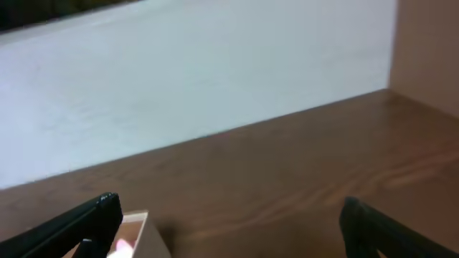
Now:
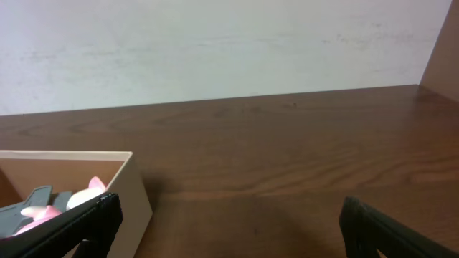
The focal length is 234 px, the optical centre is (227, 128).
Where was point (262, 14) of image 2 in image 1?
[235, 56]
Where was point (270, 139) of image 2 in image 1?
[262, 166]
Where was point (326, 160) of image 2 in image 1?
[313, 179]
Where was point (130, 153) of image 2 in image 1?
[147, 213]
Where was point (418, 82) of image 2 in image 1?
[385, 86]
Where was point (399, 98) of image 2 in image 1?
[370, 104]
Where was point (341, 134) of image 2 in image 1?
[323, 150]
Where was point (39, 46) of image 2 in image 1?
[42, 119]
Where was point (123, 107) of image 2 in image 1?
[126, 158]
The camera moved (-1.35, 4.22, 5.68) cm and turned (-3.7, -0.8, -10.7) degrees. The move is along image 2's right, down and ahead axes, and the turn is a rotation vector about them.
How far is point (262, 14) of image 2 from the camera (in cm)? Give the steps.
In image 1: (235, 56)
Lens distortion: small
Without the rotation = (235, 56) rotated by (3.7, 0.8, 10.7) degrees = (253, 42)
Shift in y = 42 − 14 = 28 px
Pixels from centre = 42 − 128 = -86 px
Depth = (focal length × move down − pixels from centre × move ahead) / shift = (234 × 4.22 − (-86) × 5.68) / 28 = (987.48 − (-488.48)) / 28 = 1475.96 / 28 = 52.7 cm
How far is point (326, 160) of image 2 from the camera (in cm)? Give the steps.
In image 1: (313, 179)
Lens distortion: small
Without the rotation = (313, 179) rotated by (3.7, 0.8, 10.7) degrees = (306, 179)
Shift in x = 306 − 326 = -20 px
Pixels from centre = 306 − 227 = 79 px
Depth = (focal length × move right − pixels from centre × move ahead) / shift = (234 × (-1.35) − 79 × 5.68) / (-20) = (-315.9 − 448.72) / (-20) = -764.62 / (-20) = 38.2 cm
